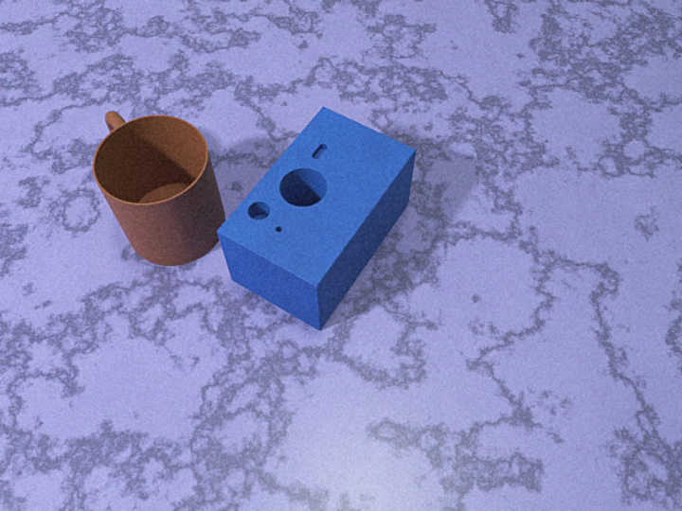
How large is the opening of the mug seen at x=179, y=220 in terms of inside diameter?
about 7.6 centimeters
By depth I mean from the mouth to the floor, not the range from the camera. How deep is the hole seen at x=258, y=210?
about 1.6 centimeters
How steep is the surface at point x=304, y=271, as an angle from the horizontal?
about 0°
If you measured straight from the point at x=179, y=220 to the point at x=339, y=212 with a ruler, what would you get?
about 11.1 centimeters
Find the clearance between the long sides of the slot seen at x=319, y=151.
about 0.6 centimeters
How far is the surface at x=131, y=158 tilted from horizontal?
about 90°
